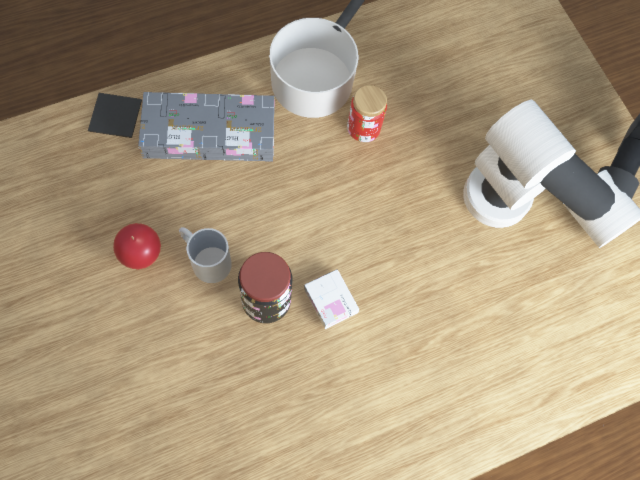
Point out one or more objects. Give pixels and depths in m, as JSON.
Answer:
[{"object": "jar", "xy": [367, 113], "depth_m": 1.321}]

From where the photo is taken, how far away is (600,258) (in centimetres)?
136.7

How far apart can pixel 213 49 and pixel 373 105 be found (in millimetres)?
1340

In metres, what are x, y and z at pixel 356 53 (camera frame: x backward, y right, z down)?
(-1.385, 0.070, -0.359)

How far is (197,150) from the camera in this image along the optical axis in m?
1.35

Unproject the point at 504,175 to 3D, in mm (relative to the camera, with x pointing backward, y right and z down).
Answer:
(-1245, 319, -111)

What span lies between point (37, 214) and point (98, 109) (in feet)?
0.79

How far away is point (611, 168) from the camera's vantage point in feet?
4.33

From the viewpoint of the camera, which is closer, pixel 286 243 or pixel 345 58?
pixel 286 243

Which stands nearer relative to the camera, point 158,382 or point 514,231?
point 158,382

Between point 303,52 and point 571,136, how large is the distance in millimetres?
571

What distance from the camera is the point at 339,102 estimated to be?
1419mm

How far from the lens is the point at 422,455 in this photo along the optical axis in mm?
1225

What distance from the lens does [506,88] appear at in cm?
148.7

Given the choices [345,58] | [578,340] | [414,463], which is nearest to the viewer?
[414,463]

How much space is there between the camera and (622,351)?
130.7 centimetres

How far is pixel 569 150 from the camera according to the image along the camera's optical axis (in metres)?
1.13

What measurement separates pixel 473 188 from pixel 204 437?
66.6cm
